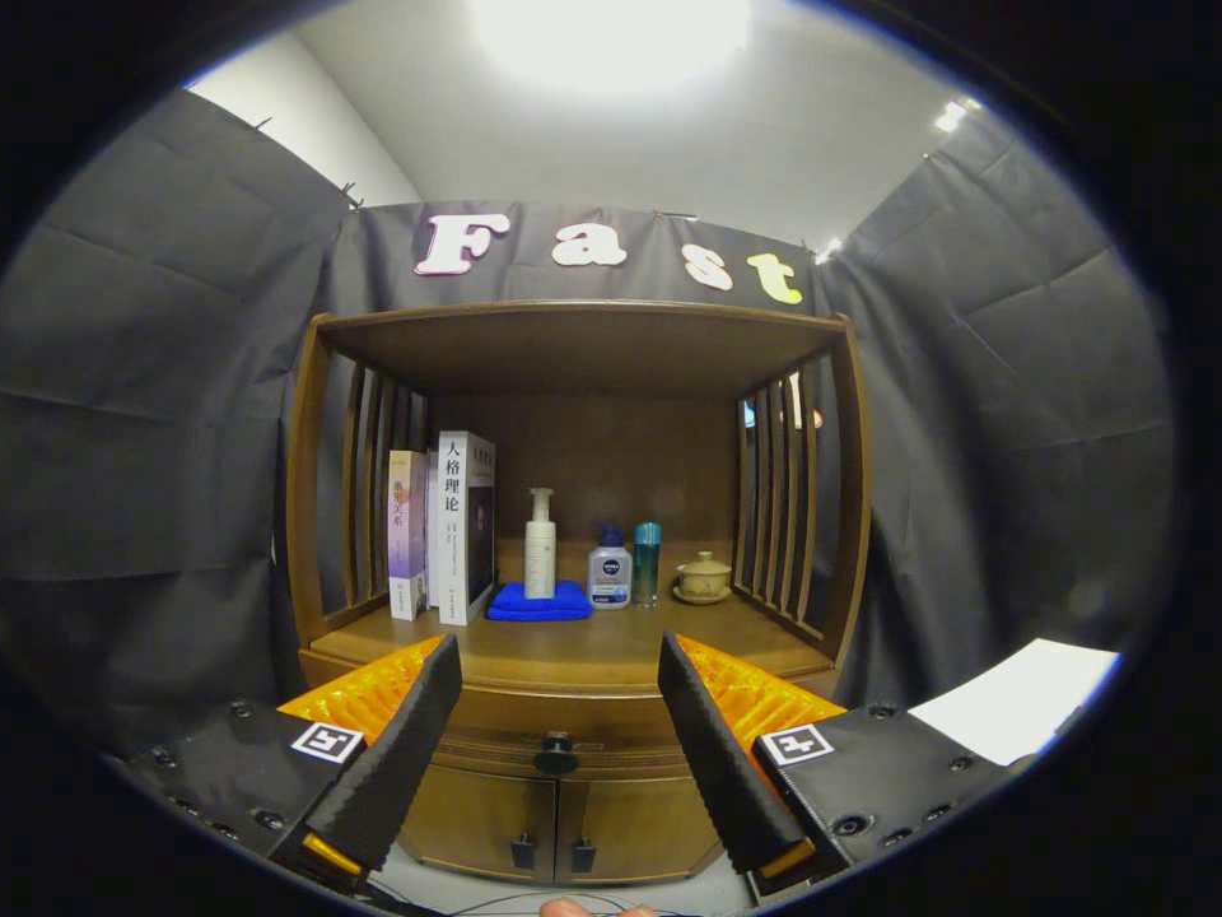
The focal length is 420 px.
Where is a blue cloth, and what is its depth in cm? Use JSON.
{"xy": [569, 606], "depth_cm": 55.9}
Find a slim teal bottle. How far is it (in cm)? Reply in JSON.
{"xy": [648, 536], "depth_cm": 64.2}
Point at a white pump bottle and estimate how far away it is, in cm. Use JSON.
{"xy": [541, 530], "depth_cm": 61.1}
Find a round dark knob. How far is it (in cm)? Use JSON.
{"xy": [558, 762], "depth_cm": 31.4}
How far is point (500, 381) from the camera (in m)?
0.63
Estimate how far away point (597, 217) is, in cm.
106.5
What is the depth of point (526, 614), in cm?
54.3
